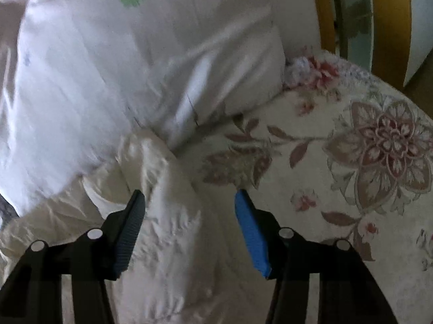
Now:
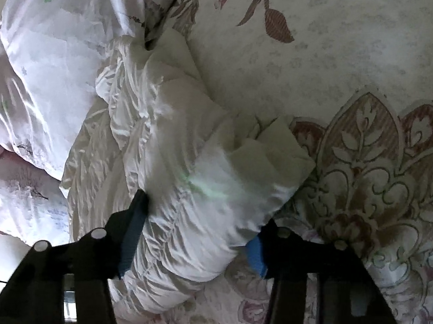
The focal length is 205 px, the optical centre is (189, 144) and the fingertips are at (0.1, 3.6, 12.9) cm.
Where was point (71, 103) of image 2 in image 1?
[59, 153]
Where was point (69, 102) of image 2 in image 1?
[57, 151]
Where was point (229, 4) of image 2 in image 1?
[308, 218]
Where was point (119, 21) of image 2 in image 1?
[179, 108]
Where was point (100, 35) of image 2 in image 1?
[149, 109]
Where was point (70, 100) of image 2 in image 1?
[59, 149]
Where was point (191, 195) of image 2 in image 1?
out of view
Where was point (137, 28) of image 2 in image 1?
[189, 128]
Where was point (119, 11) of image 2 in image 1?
[189, 95]
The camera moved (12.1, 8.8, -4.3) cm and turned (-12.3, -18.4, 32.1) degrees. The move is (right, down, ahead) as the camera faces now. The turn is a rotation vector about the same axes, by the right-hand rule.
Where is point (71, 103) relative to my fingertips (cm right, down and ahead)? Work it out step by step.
Match in image 1: (59, 153)
Lens distortion: too large to triangulate
Depth: about 28.1 cm
Right of the camera: about -18.8 cm
Down from the camera: about -6.6 cm
From the fingertips = (right, down, depth) - fingertips = (-18.8, -6.6, 28.1) - (0.1, 3.6, 12.9) = (-18.9, -10.2, 15.2) cm
Between the fingers? no
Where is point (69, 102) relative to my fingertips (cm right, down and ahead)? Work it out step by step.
Match in image 1: (57, 151)
Lens distortion: too large to triangulate
Depth: about 28.1 cm
Right of the camera: about -19.1 cm
Down from the camera: about -6.7 cm
From the fingertips = (right, down, depth) - fingertips = (-19.1, -6.7, 28.1) - (0.1, 3.6, 12.9) = (-19.2, -10.3, 15.2) cm
Between the fingers? no
